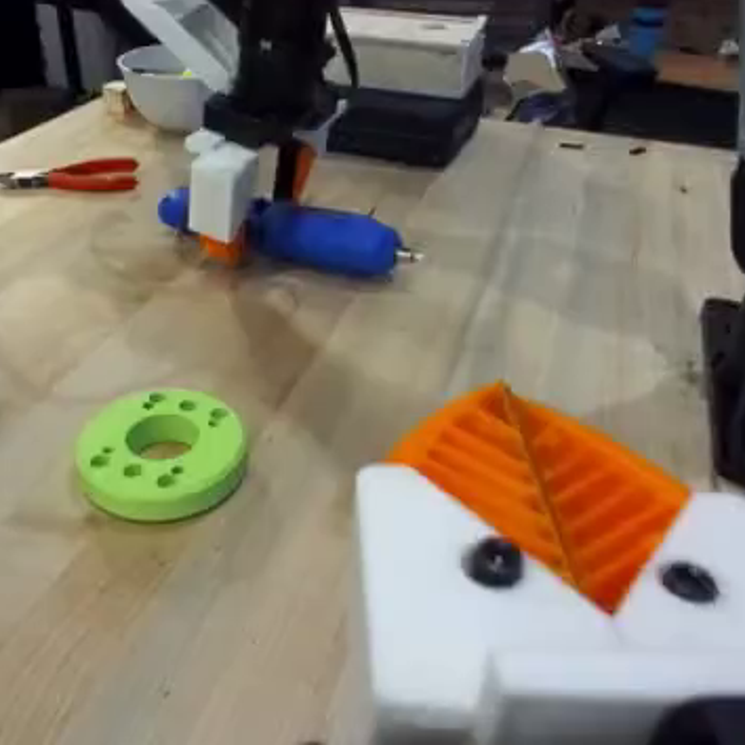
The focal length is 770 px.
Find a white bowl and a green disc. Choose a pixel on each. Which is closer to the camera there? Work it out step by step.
White bowl: at (169, 95), depth ≈ 79.8 cm
Green disc: at (160, 453), depth ≈ 41.6 cm
Depths: 41.6 < 79.8
Closer: green disc
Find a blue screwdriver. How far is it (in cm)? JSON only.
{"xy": [318, 238], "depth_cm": 57.5}
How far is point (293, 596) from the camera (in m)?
0.35
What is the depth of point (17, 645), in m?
0.32
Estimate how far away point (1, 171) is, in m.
0.76
